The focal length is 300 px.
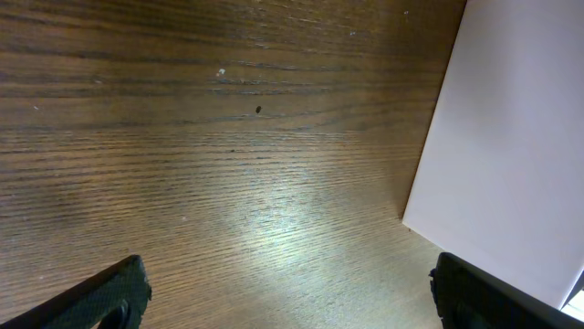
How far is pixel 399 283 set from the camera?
25.5 cm

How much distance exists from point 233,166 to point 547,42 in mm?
156

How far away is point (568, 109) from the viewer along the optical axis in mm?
132

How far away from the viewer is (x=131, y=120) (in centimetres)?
9.9

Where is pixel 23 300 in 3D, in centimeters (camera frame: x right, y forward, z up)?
(-9.3, 10.1, -4.6)

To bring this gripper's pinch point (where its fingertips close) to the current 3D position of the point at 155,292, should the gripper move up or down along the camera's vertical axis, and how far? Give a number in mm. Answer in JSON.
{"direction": "down", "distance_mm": 22}

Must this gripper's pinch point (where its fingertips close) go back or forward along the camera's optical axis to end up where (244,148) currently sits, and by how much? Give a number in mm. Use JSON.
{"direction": "forward", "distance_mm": 30}

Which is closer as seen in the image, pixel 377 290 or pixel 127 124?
pixel 127 124

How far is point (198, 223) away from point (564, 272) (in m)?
0.169

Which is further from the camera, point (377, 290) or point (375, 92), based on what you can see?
point (377, 290)

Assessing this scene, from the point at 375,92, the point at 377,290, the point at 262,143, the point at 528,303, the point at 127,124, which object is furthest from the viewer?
the point at 377,290

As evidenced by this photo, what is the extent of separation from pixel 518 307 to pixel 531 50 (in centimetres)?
13.6

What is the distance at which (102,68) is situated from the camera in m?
0.089

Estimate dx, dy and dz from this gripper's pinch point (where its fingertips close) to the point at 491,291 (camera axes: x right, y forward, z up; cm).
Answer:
(4.7, -2.7, 0.4)

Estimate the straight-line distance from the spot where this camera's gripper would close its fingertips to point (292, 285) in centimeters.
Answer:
9.0

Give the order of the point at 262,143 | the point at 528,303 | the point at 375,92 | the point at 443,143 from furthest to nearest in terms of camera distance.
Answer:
the point at 443,143 → the point at 375,92 → the point at 262,143 → the point at 528,303

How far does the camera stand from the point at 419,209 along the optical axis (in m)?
0.200

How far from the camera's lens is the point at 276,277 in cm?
16.6

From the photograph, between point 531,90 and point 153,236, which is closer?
point 153,236

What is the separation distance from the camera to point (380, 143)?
0.562ft

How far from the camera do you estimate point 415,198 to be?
202mm

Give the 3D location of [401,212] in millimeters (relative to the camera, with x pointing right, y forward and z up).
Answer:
(78, 212, -34)

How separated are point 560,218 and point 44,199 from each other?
0.687 ft

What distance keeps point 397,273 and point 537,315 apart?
20.0cm

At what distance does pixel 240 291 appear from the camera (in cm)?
15.5

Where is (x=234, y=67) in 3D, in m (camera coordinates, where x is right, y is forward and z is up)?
(-0.022, 0.111, 0.037)
